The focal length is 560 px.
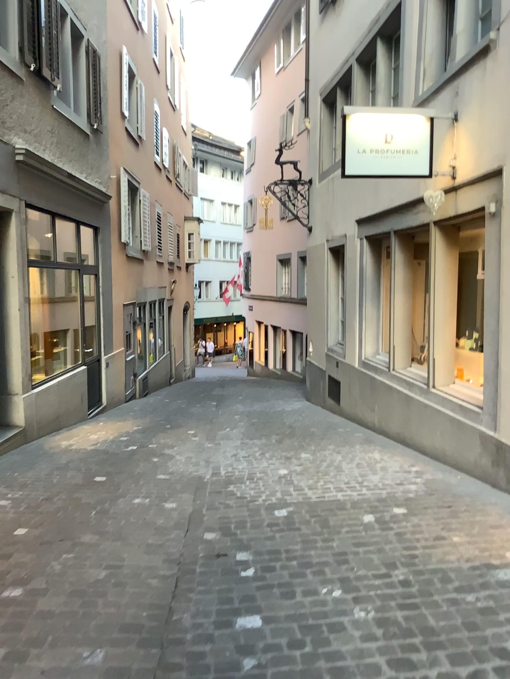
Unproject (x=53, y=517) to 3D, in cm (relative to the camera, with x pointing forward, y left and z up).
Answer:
(379, 135, -125)

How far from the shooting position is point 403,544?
3.32 meters

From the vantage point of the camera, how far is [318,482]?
4680 millimetres

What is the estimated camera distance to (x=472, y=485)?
448 centimetres

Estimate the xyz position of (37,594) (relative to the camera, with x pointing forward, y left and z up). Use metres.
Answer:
(2.70, 1.04, -1.26)

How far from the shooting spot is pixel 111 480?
4750 mm

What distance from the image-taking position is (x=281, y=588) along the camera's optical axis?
280 cm

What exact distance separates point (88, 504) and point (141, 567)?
47.5 inches

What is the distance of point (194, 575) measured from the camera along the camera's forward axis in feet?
9.75

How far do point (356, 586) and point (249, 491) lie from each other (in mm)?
1793

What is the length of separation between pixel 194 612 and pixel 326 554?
925 mm

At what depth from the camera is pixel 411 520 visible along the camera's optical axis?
147 inches

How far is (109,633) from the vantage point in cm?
238

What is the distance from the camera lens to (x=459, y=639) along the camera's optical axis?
229 centimetres

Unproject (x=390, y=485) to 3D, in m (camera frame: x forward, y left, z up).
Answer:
(4.56, -1.11, -1.24)
